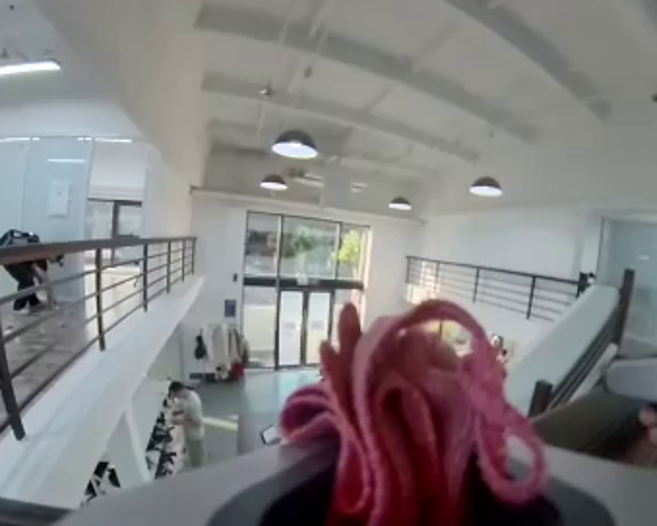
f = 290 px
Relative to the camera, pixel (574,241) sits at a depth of 3.83 m.
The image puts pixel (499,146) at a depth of 5.10 m.
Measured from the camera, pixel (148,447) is 2.92 m away.
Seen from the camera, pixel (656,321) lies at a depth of 3.04 m.
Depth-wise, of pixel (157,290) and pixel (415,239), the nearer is pixel (157,290).
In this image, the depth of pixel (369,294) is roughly 8.12 m.
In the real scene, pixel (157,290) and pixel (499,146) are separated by 6.63 m, point to point.
